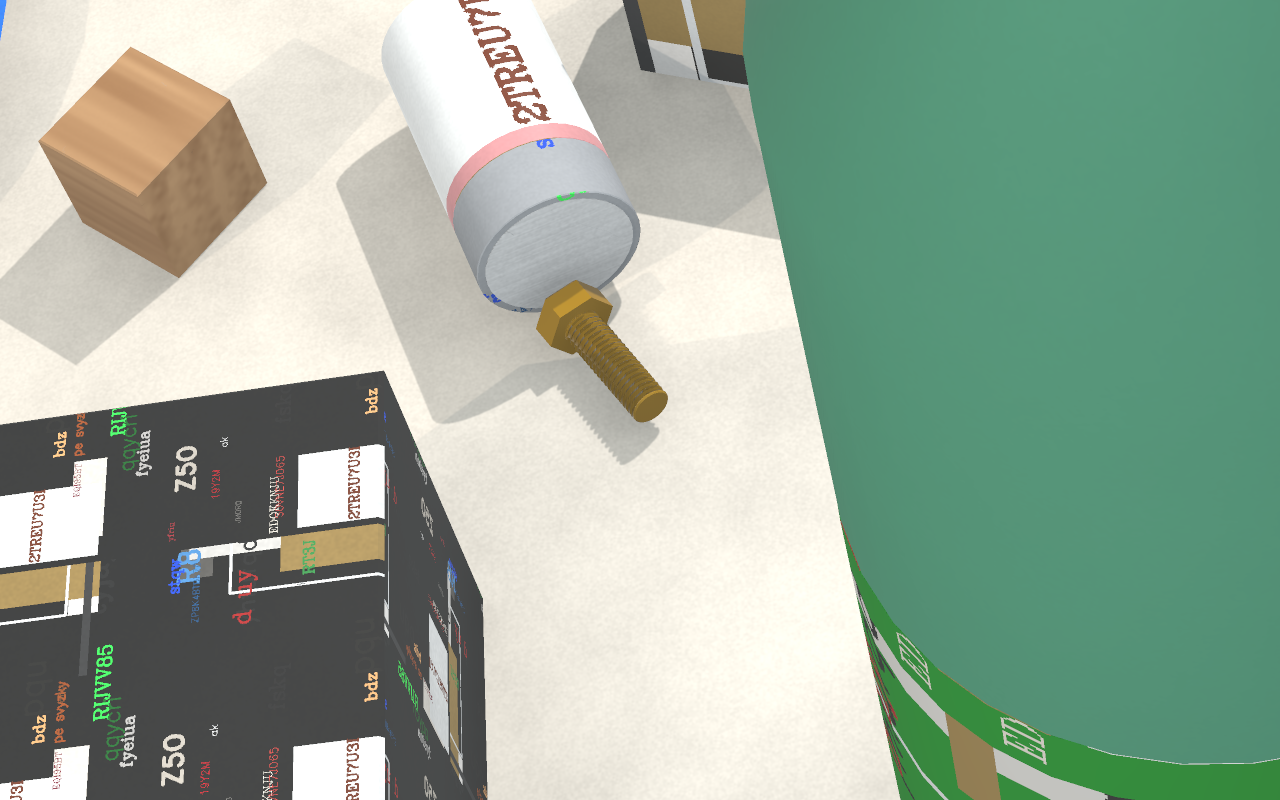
**Question:** If I'm looking through this camera, how far away is the battery at x=509, y=149? (in inches) Write numbers in words.
**Answer:** twenty-one inches

**Question:** If I'm looking through this camera, how far away is the bolt at x=600, y=347? (in inches) Write numbers in words.
**Answer:** twenty-one inches

**Question:** If I'm looking through this camera, how far away is the block at x=154, y=161? (in inches) Write numbers in words.
**Answer:** twenty-two inches

**Question:** If I'm looking through this camera, how far away is point x=519, y=623? (in inches) Write numbers in words.
**Answer:** twenty-one inches

**Question:** If I'm looking through this camera, how far away is point x=1219, y=232? (in inches) Write numbers in words.
**Answer:** ten inches

**Question:** If I'm looking through this camera, how far away is point x=867, y=331? (in inches) Write numbers in words.
**Answer:** eleven inches

**Question:** How far back from point x=1141, y=341 is point x=515, y=724 along the optical axis? (in inches) Write numbers in words.
**Answer:** ten inches

